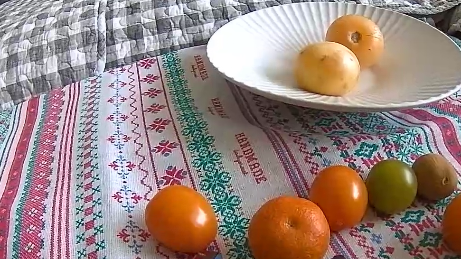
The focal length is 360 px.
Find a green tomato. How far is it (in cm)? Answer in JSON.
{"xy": [391, 186], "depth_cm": 18.3}
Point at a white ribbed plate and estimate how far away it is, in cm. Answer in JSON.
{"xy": [429, 78], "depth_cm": 25.3}
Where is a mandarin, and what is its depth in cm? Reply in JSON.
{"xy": [289, 236], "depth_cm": 15.0}
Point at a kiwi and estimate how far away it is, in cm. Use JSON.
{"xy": [435, 177], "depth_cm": 18.8}
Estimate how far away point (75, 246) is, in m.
0.17
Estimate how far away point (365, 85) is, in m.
0.28
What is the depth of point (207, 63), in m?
0.32
